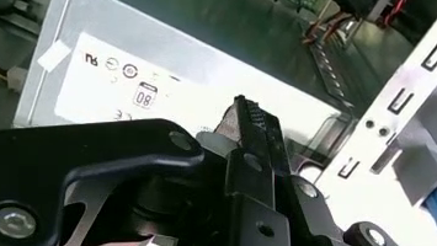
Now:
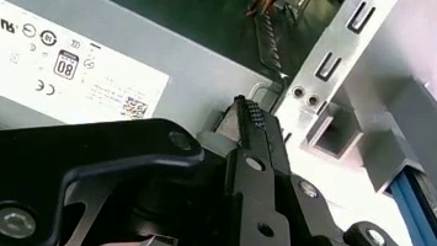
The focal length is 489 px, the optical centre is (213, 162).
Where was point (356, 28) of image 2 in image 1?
[429, 67]
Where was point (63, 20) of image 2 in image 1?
[146, 54]
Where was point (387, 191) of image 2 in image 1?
[423, 205]
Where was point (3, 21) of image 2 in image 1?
[87, 55]
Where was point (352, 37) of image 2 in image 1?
[425, 74]
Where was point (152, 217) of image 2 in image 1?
on the gripper
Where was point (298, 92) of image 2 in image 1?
[369, 124]
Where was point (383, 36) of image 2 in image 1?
hidden
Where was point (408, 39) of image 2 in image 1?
out of view
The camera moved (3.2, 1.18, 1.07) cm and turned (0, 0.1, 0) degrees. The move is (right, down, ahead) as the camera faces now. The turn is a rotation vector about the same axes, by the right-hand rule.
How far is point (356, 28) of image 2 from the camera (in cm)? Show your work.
In image 1: (429, 67)
Lens distortion: small
Corrected for the turn = (429, 67) rotated by (0, -0.1, 0) degrees = (428, 67)
Parallax in x = 428 - 356 = 72 px
Pixels from centre = 428 - 213 = 215 px
Depth = (focal length · move right - pixels from centre · move ahead) / parallax = (489 · 3.2 - 215 · 1.07) / 72 = (1564.8 - 230.05) / 72 = 1334.75 / 72 = 18.5 cm
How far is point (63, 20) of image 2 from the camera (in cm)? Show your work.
In image 1: (146, 54)
Lens distortion: small
Corrected for the turn = (146, 54) rotated by (0, -0.1, 0) degrees = (145, 54)
Parallax in x = 145 - 63 = 82 px
Pixels from centre = 145 - 213 = -68 px
Depth = (focal length · move right - pixels from centre · move ahead) / parallax = (489 · 3.2 - (-68) · 1.07) / 82 = (1564.8 - (-72.76)) / 82 = 1637.56 / 82 = 20.0 cm
